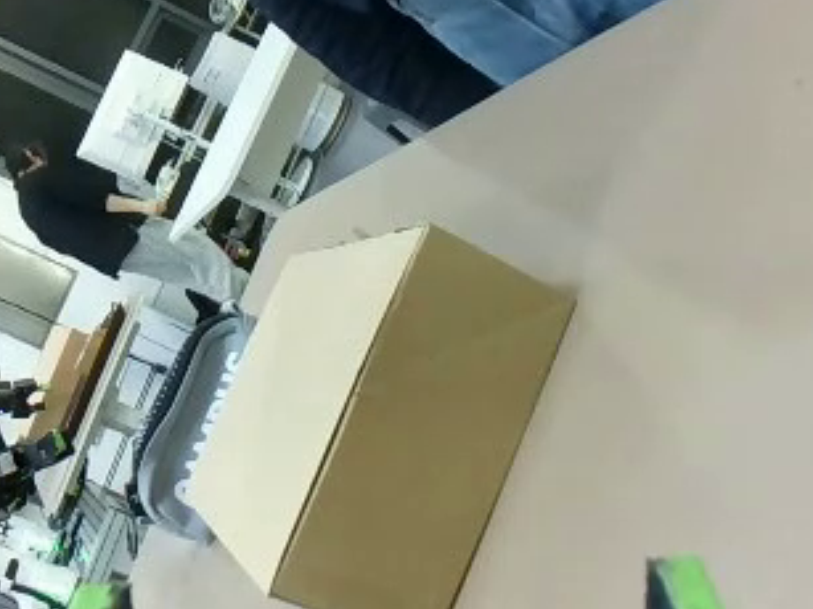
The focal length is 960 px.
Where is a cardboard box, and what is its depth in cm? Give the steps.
Pixel: (393, 369)
Opposite edges: (297, 602), (449, 235)
Size in pixels = √((449 - 297)² + (602 - 235)²) = 397 px
True size ≈ 18.5 cm
Depth = focal length × true size / size in pixels = 960 × 18.5 / 397 = 44.7 cm
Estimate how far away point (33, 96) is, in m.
5.838
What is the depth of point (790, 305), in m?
0.312
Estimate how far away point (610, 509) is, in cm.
36.2
